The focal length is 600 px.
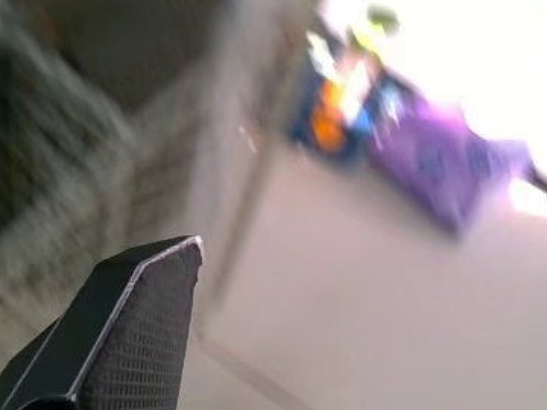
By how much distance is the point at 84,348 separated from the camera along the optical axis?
0.066 meters

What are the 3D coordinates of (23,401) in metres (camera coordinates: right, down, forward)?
(-0.025, 0.020, 0.061)

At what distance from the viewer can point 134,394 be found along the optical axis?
75 mm

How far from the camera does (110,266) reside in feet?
0.261

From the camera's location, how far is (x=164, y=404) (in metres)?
0.087

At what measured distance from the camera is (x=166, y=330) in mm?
90

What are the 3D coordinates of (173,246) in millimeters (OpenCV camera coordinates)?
(-15, 7, 94)

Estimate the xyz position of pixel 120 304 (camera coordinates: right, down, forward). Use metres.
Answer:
(-0.018, 0.012, 0.072)

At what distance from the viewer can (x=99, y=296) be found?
2.88 inches

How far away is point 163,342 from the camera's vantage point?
0.088 metres

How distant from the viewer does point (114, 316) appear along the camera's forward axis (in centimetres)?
7.0

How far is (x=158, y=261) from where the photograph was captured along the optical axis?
0.085 metres
